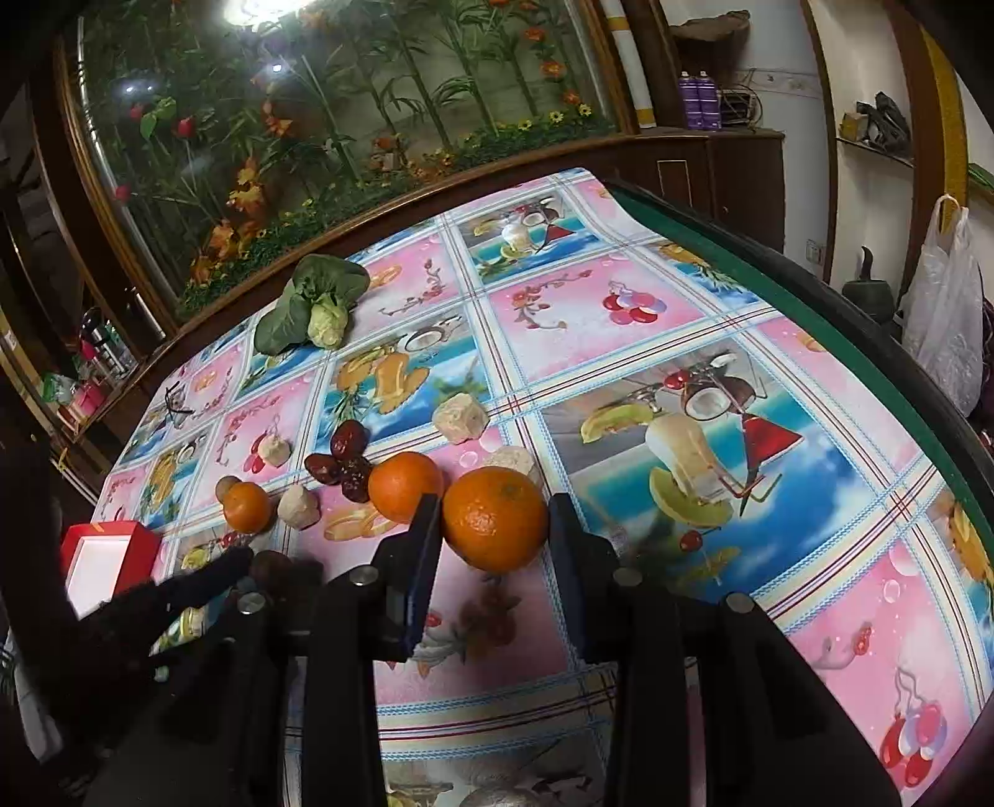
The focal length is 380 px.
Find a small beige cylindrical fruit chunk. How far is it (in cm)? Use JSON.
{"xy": [460, 418], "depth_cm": 18.2}
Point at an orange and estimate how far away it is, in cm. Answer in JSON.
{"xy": [495, 514], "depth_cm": 10.8}
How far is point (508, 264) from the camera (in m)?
0.331
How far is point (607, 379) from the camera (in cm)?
19.1
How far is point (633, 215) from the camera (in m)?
0.343
